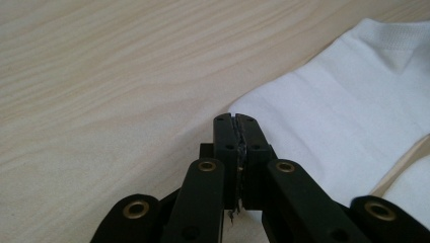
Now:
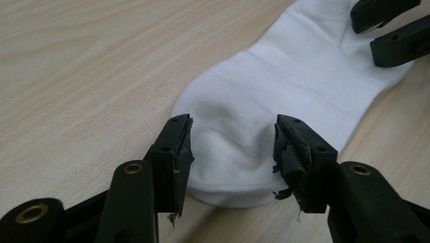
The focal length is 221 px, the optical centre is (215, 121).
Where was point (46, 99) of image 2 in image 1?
[155, 178]
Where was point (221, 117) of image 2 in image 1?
hidden
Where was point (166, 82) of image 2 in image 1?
hidden
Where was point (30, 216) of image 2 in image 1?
on the gripper
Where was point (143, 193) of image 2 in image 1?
on the gripper
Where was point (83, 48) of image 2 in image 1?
[189, 112]
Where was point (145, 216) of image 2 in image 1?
on the gripper
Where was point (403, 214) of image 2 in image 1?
on the gripper
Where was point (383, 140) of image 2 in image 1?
out of view
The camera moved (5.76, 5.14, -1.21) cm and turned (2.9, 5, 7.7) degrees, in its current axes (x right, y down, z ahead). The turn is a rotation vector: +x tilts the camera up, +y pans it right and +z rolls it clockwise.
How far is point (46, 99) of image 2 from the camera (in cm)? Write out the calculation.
In image 1: (155, 178)
Lens distortion: small
Without the rotation = (155, 178) rotated by (-2.9, -5, -7.7) degrees = (142, 201)
Disparity in y = 201 - 99 = 102 px
Pixels from centre = 201 - 121 = 80 px
Depth = (focal length * move down - pixels from centre * move ahead) / disparity = (221 * 5.14 - 80 * (-1.21)) / 102 = (1135.94 - (-96.8)) / 102 = 1232.74 / 102 = 12.1 cm
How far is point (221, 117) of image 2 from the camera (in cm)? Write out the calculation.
In image 1: hidden, so can't triangulate
Estimated depth: about 10.4 cm
